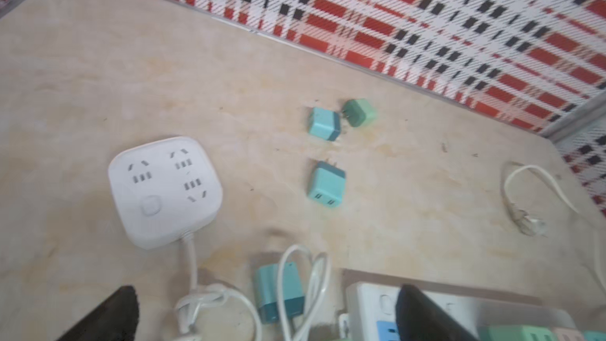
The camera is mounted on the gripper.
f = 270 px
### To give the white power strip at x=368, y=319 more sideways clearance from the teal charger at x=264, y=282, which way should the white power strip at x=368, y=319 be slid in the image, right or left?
right

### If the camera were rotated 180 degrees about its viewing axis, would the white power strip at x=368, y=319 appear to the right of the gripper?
no

